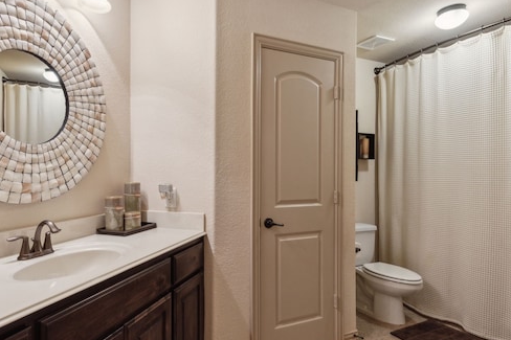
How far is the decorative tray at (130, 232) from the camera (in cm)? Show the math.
Edges: (97, 233), (156, 225)
True span ≈ 34.0 cm
Span in pixels = sqrt((156 - 97)^2 + (233 - 225)^2) = 60 px
Focal length ≈ 300 px
Distance = focal length * true span / span in pixels = 300 * 34.0 / 60 = 170.0 cm
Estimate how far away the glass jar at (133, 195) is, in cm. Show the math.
Edges: (131, 182), (133, 211)
True span ≈ 18.0 cm
Span in pixels = sqrt((133 - 131)^2 + (211 - 182)^2) = 29 px
Distance = focal length * true span / span in pixels = 300 * 18.0 / 29 = 186.2 cm
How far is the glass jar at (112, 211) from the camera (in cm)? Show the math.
Edges: (114, 195), (114, 230)
True span ≈ 20.3 cm
Span in pixels = 230 - 195 = 35 px
Distance = focal length * true span / span in pixels = 300 * 20.3 / 35 = 174.0 cm
